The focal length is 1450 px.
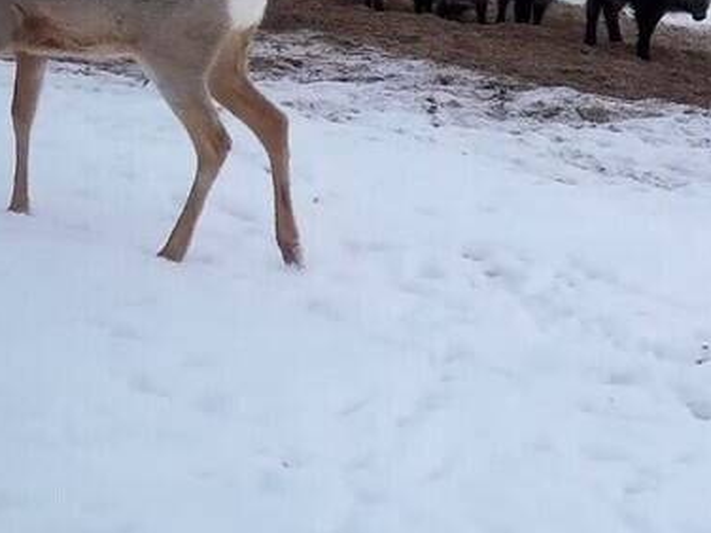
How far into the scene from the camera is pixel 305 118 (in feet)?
31.6

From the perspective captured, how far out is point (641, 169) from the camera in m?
9.30

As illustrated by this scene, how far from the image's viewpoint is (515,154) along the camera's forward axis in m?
9.33

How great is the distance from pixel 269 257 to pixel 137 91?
323 cm

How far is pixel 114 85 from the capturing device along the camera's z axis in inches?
393

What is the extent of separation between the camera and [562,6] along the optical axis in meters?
16.6

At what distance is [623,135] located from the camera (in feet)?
32.7

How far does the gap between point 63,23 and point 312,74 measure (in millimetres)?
4139

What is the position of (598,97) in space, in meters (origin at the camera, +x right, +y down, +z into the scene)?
(1.87, -1.30, 11.00)

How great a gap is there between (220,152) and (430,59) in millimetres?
5104

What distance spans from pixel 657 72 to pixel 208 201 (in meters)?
5.92

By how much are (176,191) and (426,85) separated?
3516 mm

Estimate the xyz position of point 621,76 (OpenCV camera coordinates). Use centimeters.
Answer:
(222, -159, 1193)

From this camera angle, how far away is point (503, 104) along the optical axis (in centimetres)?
1051

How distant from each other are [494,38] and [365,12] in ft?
4.91

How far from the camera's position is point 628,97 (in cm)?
1117

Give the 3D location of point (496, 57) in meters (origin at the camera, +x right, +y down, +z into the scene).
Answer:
(1.18, -1.76, 12.05)

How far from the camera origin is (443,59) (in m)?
11.7
